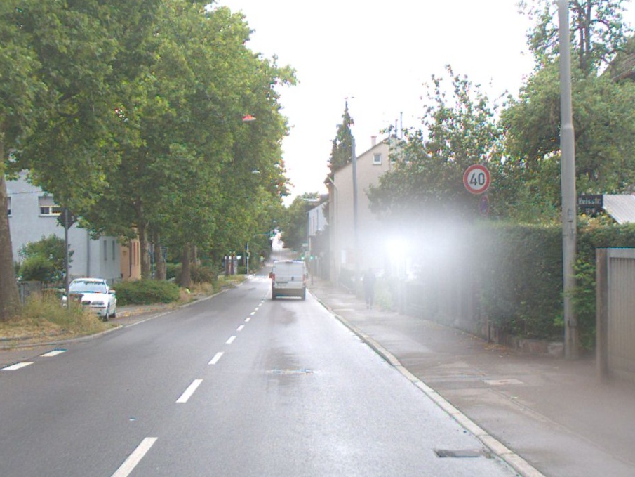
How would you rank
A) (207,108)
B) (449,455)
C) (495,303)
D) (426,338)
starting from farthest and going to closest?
(207,108), (426,338), (495,303), (449,455)

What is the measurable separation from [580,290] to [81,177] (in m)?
16.9

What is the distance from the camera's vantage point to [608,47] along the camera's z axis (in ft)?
89.7

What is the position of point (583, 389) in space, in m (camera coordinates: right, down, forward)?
(3.45, 1.87, 14.65)

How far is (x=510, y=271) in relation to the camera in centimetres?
2097

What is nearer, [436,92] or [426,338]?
[426,338]

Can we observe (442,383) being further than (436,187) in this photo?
No

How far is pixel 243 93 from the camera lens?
50.6 m

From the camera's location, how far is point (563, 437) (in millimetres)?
10612

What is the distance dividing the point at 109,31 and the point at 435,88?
30.9 ft

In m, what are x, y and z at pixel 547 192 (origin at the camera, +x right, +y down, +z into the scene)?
(5.41, -1.03, 26.67)

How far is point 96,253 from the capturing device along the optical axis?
70.4 meters

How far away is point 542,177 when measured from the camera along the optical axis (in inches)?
1064

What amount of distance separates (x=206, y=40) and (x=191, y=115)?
3.54m

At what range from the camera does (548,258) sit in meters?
19.8

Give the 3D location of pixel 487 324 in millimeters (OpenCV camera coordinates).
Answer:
(3791, 1822, 25244)

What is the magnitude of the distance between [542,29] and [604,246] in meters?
9.83

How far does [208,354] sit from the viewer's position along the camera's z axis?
2246cm

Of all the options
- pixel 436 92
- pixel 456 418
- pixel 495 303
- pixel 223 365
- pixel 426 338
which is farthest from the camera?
pixel 436 92

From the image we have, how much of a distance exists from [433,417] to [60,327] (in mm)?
15870

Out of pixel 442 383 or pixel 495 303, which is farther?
pixel 495 303

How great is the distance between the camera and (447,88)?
107ft

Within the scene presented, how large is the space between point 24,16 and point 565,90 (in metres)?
12.5
